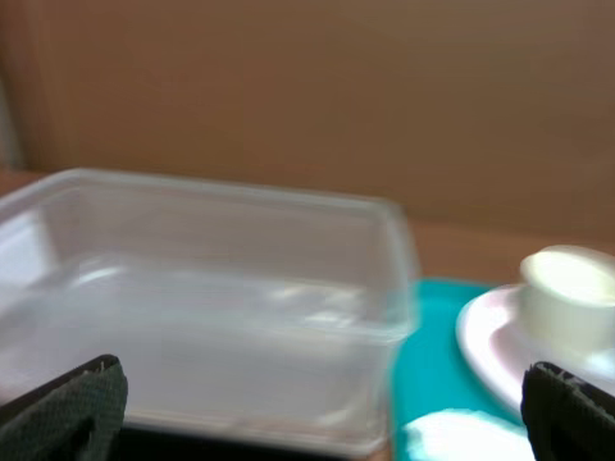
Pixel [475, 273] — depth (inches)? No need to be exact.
19
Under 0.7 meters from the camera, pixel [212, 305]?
Yep
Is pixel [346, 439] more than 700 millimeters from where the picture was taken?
Nope
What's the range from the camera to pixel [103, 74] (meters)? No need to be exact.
0.62
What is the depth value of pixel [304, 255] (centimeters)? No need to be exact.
41
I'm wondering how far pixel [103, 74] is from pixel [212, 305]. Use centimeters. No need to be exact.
43
